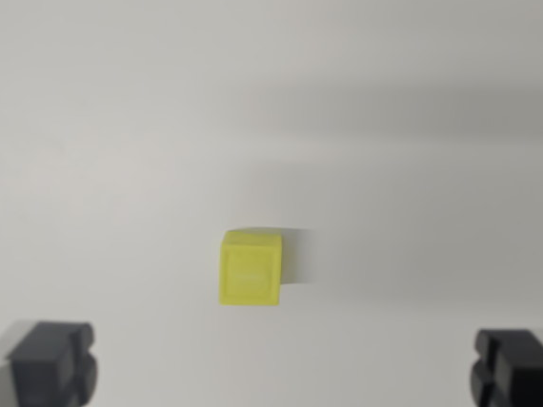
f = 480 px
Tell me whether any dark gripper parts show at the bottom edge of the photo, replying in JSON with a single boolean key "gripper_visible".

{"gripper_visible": true}

Need the closer of the surface at [328, 368] and the small yellow cube at [250, 269] to the camera.

small yellow cube at [250, 269]

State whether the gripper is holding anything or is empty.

The gripper is empty, with nothing held between its fingers.

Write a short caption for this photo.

Yellow block on a pale surface

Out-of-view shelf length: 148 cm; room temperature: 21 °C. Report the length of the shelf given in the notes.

The shelf is 148 cm long.

need distance the small yellow cube at [250, 269] to the surface at [24, 117]
(Unit: cm) Number only.

25.0

What depth would a depth sensor at the camera report for the surface at [24, 117]? (Unit: cm) Number only.

45.5

Please report the distance between the lens and the surface at [255, 374]. (Unit: cm) Number only.

49.2

